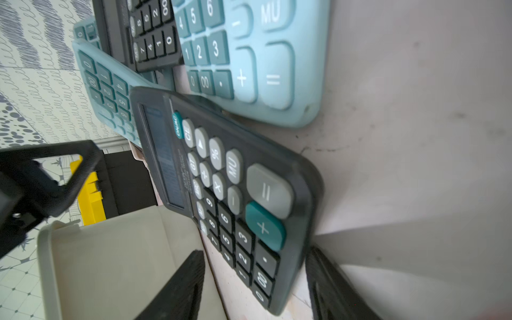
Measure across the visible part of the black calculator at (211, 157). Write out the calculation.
Physical size ≈ 13.8 cm
Edge pixels: (143, 87), (305, 254)
Size in the image = √((305 − 143)² + (254 − 87)²) = 233 px
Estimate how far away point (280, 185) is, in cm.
6.8
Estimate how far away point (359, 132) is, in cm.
6.7
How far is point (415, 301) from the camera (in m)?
0.063
